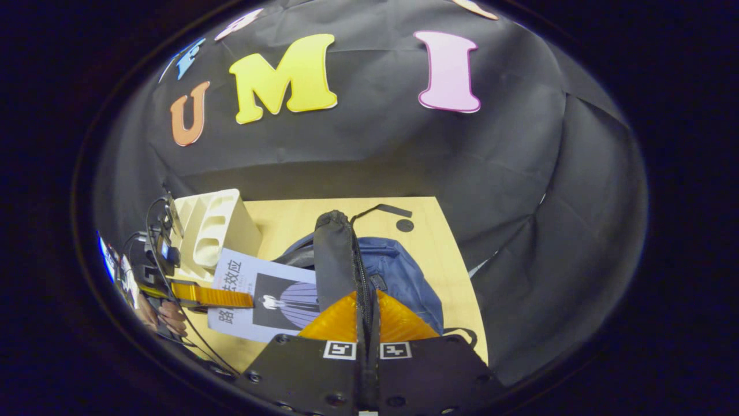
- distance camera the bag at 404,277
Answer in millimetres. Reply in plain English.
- The bag at 404,277 is at a depth of 405 millimetres.
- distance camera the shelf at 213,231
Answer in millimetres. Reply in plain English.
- The shelf at 213,231 is at a depth of 386 millimetres.
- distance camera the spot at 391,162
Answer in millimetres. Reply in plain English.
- The spot at 391,162 is at a depth of 551 millimetres.
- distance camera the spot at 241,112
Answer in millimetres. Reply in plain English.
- The spot at 241,112 is at a depth of 419 millimetres.
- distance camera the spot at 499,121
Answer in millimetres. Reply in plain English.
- The spot at 499,121 is at a depth of 371 millimetres.
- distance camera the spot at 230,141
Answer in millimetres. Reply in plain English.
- The spot at 230,141 is at a depth of 492 millimetres.
